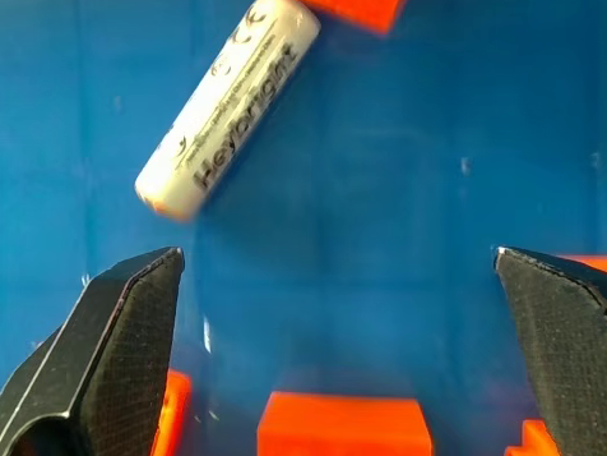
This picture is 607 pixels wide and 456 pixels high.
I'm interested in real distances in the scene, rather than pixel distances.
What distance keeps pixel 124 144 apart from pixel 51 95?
0.075 feet

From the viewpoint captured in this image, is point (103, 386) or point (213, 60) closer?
point (103, 386)

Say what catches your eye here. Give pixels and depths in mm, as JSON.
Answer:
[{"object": "silver-grey cylindrical battery", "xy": [226, 102], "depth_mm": 103}]

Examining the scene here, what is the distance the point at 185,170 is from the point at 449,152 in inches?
2.27

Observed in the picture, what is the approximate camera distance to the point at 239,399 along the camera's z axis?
0.118m

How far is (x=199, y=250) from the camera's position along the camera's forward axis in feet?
0.386

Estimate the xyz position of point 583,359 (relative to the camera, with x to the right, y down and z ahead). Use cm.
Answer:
(4.3, 2.0, 8.0)

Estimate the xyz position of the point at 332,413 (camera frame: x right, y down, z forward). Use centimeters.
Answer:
(0.6, 3.9, 10.8)

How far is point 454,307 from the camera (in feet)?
0.375

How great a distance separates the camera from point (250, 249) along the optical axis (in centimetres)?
11.7

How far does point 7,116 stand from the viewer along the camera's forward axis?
0.393 feet

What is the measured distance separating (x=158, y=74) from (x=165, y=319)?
60 mm

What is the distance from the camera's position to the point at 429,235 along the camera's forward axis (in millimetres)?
114

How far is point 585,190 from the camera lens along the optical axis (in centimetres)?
11.2

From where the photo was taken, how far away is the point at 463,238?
0.373ft

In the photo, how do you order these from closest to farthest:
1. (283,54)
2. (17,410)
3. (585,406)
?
(17,410) → (585,406) → (283,54)

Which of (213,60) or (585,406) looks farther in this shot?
(213,60)
